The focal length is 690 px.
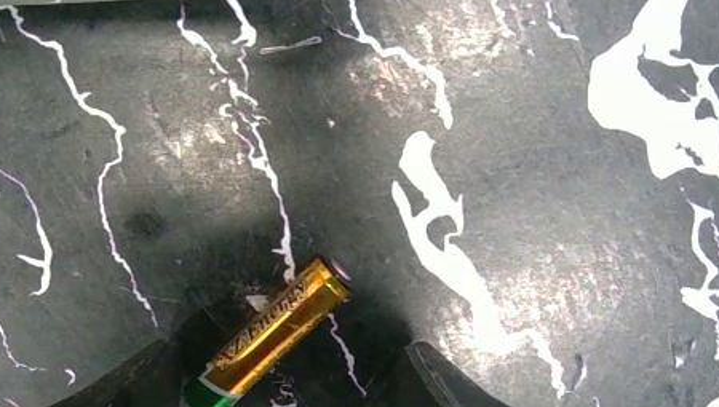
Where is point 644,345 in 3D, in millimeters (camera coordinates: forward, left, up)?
(157, -64, -32)

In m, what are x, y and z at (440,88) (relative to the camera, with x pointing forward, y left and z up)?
(0.147, -0.016, 0.023)

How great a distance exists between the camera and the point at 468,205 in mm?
150

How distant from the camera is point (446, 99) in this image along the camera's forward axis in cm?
14.7

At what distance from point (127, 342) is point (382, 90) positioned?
0.253 feet

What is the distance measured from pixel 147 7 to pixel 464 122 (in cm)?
6.8

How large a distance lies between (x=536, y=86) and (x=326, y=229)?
0.052 meters

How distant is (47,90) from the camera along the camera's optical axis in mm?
140

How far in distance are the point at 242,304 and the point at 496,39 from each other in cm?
7.7

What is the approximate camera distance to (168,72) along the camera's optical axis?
14.2 cm

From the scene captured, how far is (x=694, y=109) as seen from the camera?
0.498 feet

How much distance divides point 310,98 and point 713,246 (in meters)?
0.094

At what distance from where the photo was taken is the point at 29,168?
142mm

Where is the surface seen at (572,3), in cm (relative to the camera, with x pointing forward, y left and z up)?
(14.8, -4.3, 4.0)

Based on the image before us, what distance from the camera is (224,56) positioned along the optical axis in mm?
143

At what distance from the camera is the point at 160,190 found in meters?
0.144

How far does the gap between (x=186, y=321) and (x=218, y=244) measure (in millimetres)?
18

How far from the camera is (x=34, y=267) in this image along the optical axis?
0.471 feet
